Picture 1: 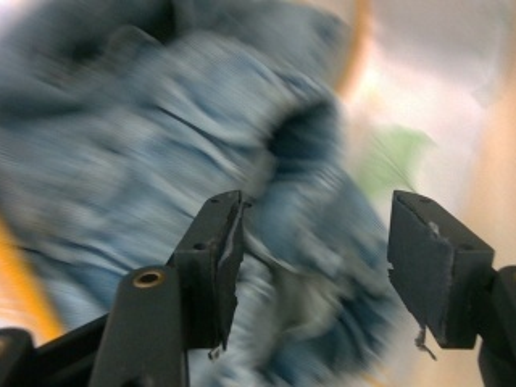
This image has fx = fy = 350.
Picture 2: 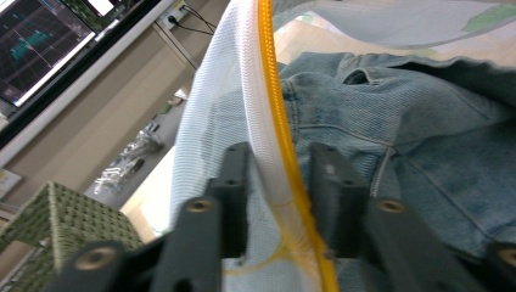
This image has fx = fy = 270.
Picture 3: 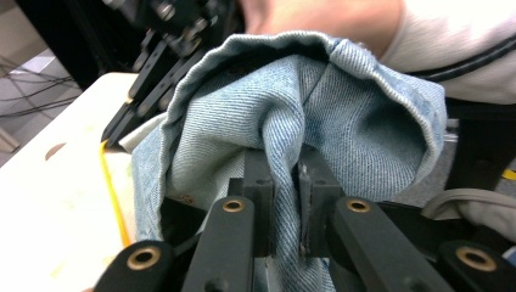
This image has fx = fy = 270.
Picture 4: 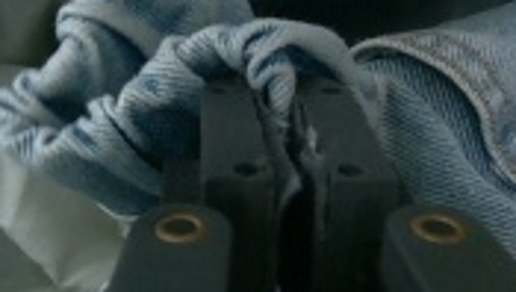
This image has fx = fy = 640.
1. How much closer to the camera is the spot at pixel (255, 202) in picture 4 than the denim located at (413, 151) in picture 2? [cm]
13.1 cm.
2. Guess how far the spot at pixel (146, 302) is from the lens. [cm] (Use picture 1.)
Approximately 6.2 cm.
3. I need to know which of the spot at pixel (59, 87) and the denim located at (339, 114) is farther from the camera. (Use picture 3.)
The spot at pixel (59, 87).
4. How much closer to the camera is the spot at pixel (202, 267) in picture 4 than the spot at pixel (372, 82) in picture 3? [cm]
3.0 cm.
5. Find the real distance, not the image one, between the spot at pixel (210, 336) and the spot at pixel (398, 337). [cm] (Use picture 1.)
Approximately 10.4 cm.
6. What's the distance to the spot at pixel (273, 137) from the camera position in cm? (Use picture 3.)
Approximately 8.8 cm.
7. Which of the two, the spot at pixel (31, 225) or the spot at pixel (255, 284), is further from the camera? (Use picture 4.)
The spot at pixel (31, 225).
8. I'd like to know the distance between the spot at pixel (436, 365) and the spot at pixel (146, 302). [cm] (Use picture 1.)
Approximately 13.2 cm.
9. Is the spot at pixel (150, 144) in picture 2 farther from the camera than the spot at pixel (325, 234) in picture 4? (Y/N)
Y.
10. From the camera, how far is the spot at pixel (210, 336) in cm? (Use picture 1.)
Approximately 7.4 cm.
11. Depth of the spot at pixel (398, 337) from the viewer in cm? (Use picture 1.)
Approximately 14.4 cm.
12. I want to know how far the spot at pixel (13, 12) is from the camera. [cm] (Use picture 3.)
Approximately 133.3 cm.
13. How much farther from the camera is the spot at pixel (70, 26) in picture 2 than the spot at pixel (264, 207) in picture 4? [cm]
143.6 cm.
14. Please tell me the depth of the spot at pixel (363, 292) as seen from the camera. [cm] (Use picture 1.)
Approximately 14.3 cm.
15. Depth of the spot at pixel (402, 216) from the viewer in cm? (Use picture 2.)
Approximately 6.4 cm.
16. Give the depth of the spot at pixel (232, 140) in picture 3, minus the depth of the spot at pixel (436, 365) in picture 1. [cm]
-4.6 cm.
